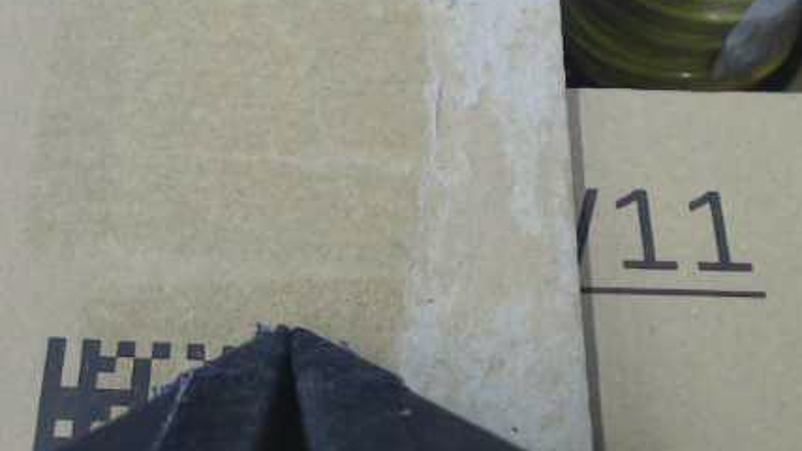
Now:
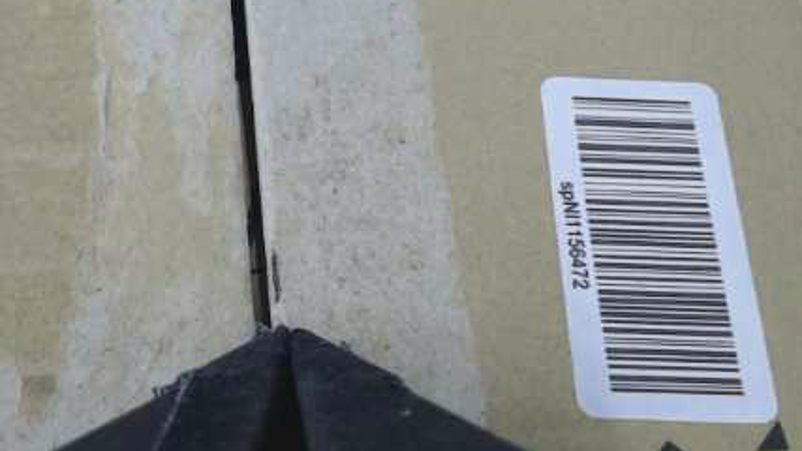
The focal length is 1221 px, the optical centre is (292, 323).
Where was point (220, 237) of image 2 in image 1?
[550, 258]
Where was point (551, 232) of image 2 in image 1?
moved
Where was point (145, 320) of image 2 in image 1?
[476, 335]
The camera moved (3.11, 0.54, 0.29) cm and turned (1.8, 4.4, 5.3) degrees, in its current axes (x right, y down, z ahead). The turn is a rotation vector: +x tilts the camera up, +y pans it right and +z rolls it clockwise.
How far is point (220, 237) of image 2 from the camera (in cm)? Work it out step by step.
Match in image 1: (550, 258)
Lens distortion: small
Without the rotation = (550, 258) rotated by (-1.8, -4.4, -5.3) degrees = (448, 278)
Parallax in x = 448 − 220 = 228 px
Pixels from centre = 448 − 292 = 156 px
Depth = (focal length × move right − pixels from centre × move ahead) ÷ parallax = (1221 × 3.11 − 156 × 0.29) ÷ 228 = (3797.31 − 45.24) ÷ 228 = 3752.07 ÷ 228 = 16.5 cm
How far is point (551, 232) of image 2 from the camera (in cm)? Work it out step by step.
Match in image 1: it moved, so can't triangulate
Depth ≈ 16.7 cm
